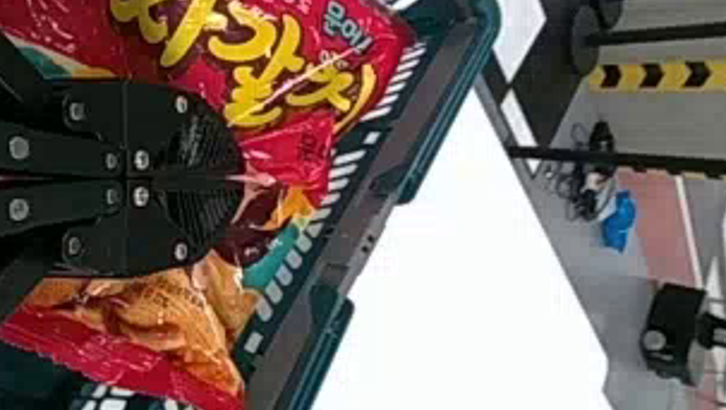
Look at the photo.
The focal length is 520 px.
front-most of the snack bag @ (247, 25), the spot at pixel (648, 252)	The snack bag @ (247, 25).
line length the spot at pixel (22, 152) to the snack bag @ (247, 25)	11.9 centimeters.
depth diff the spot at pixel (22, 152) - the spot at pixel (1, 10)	-6.1 centimeters.
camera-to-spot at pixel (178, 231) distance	19.9 centimeters.
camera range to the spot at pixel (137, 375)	21.8 centimeters.
